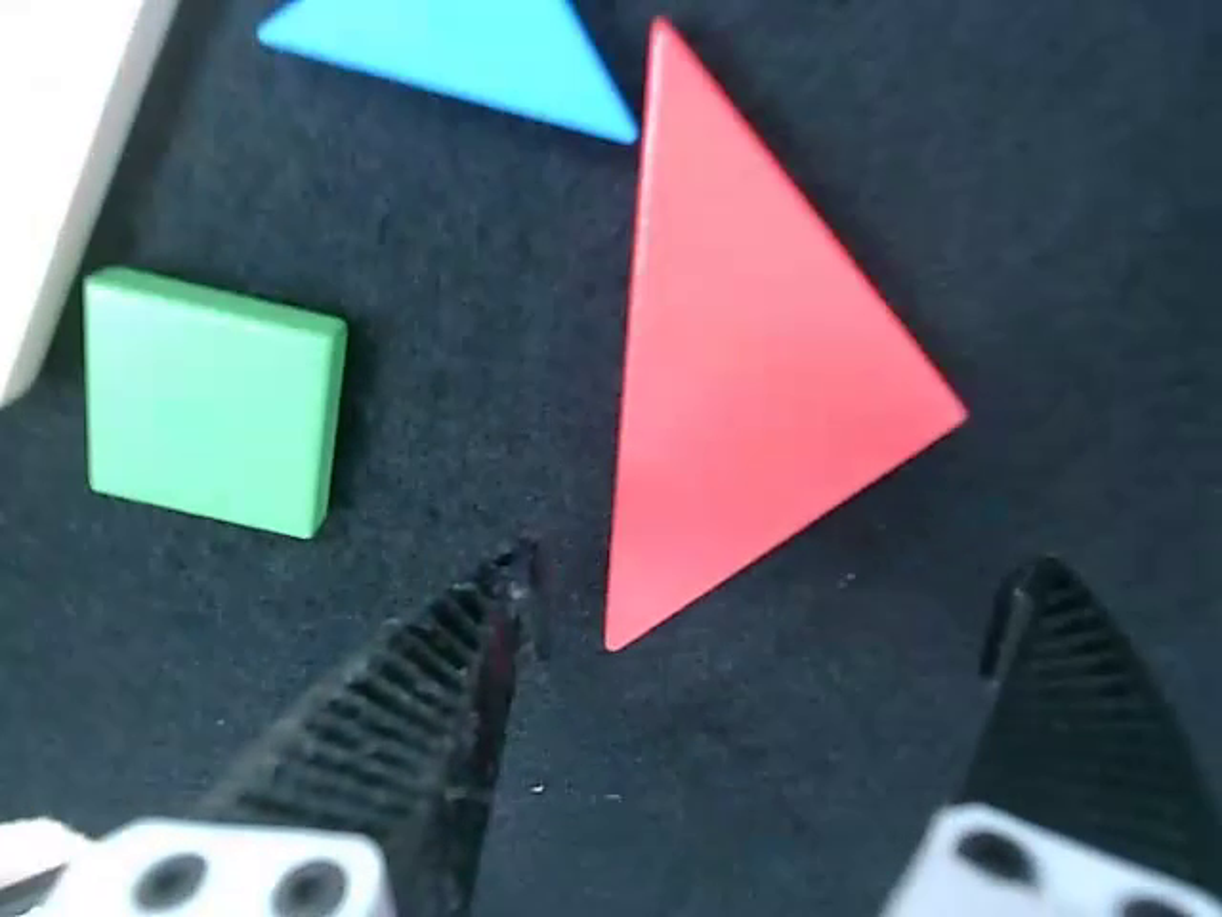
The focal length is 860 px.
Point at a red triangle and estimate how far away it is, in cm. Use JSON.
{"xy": [755, 363], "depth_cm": 12.6}
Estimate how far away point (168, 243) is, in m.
0.127
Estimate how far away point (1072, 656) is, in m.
0.096
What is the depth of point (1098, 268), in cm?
12.4
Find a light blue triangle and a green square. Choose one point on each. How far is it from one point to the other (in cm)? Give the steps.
Light blue triangle: pixel (459, 48), depth ~ 10.7 cm
Green square: pixel (210, 392), depth ~ 13.0 cm
Difference in the image plane ~ 5.8 cm
Depth difference = 13.0 - 10.7 = 2.3 cm
Distance = sqrt(difference in the image plane**2 + depth difference**2) = sqrt(5.8**2 + 2.3**2) = 6.2 cm
